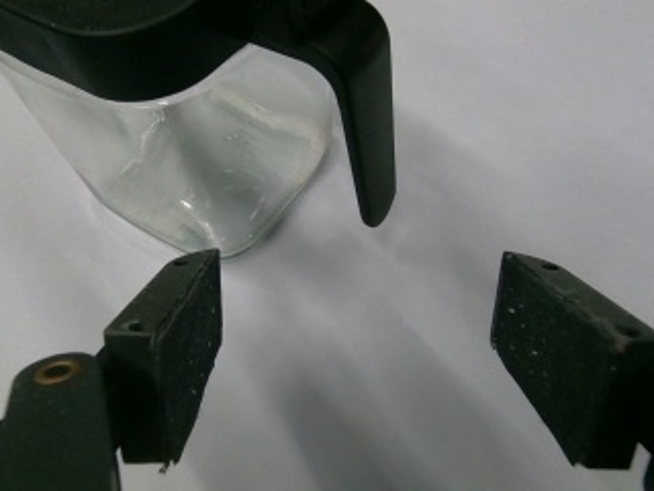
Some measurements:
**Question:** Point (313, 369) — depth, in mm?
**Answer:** 121 mm.

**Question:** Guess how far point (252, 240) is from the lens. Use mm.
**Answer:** 142 mm.

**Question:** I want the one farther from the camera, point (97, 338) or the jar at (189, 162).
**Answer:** The jar at (189, 162).

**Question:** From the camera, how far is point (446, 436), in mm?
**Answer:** 111 mm.

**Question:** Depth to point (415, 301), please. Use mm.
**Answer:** 130 mm.

